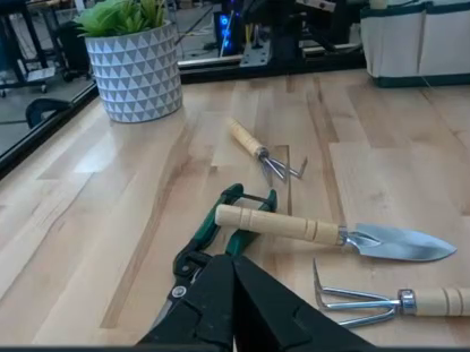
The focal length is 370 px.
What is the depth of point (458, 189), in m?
0.320
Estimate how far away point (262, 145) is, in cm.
41.3
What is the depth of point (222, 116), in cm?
54.4
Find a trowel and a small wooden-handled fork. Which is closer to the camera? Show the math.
Trowel: pixel (387, 242), depth ≈ 26.8 cm
Small wooden-handled fork: pixel (274, 165), depth ≈ 39.4 cm
Comparison: 26.8 < 39.4
Answer: trowel
